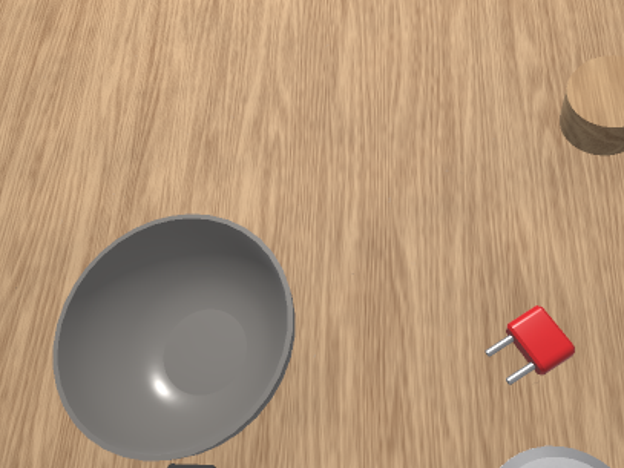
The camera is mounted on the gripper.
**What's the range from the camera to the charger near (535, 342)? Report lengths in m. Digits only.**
0.335

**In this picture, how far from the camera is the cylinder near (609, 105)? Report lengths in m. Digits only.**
0.371

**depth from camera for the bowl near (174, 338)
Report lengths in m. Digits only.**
0.399

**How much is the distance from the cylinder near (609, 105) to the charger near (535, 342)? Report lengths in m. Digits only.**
0.154

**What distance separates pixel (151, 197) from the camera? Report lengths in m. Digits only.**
0.455

